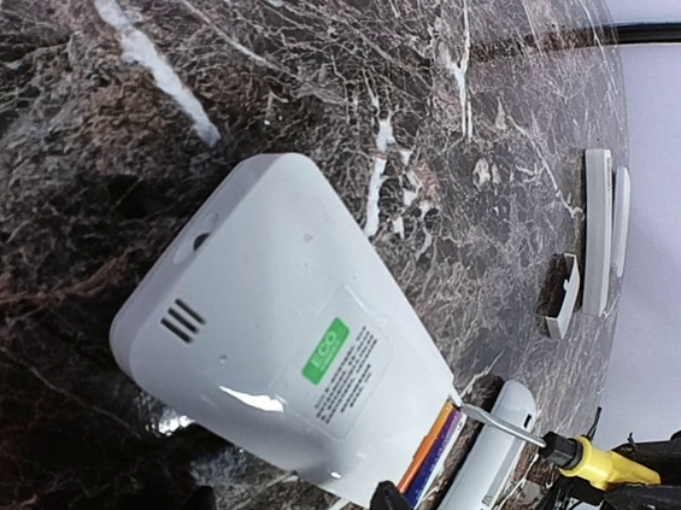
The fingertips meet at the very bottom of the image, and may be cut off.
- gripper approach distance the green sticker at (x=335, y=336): 1.6 cm
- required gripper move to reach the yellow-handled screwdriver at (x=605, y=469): right 14.5 cm, down 4.7 cm, forward 2.9 cm
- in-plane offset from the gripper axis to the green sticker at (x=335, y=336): right 0.8 cm, up 3.9 cm
